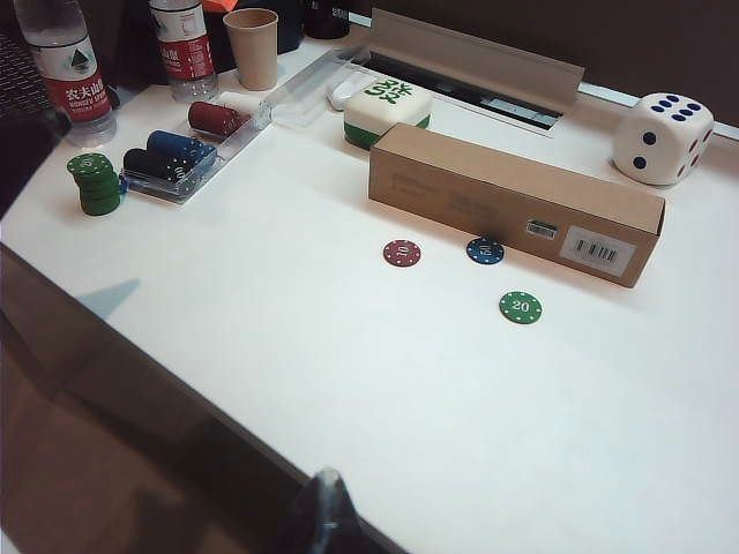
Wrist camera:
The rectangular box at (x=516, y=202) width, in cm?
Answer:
9.0 cm
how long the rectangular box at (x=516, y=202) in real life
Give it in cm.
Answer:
29.2 cm
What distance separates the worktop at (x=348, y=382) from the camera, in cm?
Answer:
42.8 cm
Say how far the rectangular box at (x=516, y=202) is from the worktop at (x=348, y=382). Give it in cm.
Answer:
24.2 cm
